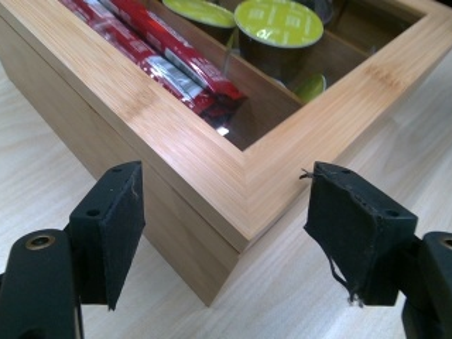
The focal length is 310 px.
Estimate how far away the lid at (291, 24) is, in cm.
19.0
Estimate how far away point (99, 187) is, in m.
0.082
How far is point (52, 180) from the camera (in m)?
0.192
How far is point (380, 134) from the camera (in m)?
0.251
